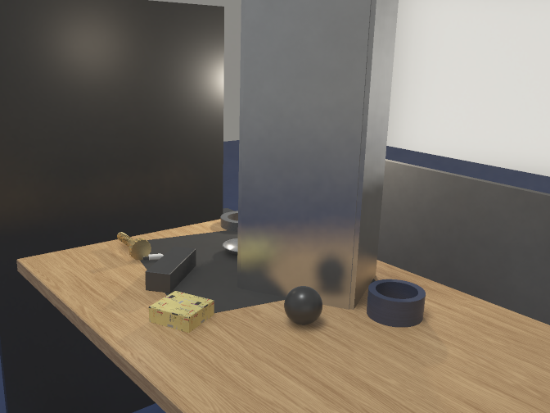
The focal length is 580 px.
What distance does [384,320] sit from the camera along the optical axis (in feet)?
3.325

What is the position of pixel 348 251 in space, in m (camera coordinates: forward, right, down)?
(1.043, 0.132, 0.082)

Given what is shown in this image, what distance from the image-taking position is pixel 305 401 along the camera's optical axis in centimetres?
78.9

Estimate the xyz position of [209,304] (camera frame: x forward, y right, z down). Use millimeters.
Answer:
(1011, -114, 170)

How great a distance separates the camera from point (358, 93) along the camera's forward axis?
38.13 inches

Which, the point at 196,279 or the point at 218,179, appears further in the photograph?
the point at 218,179

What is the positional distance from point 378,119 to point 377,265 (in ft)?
1.236

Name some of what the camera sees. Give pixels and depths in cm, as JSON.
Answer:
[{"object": "box", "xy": [181, 311], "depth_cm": 97.6}, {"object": "bolt", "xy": [135, 246], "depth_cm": 126.2}, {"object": "block", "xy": [170, 270], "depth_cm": 112.4}]

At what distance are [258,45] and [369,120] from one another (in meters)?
0.235

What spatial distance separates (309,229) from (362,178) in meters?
0.137

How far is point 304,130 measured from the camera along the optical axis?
102.0 centimetres

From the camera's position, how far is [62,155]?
4.741 ft

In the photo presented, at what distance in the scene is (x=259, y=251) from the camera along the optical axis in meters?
1.111

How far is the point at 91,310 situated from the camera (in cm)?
103.8

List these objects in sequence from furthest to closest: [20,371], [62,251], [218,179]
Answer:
[218,179] → [20,371] → [62,251]

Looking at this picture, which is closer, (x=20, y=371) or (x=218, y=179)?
(x=20, y=371)

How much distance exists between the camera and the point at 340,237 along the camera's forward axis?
41.00 inches

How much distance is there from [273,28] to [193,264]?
520 millimetres
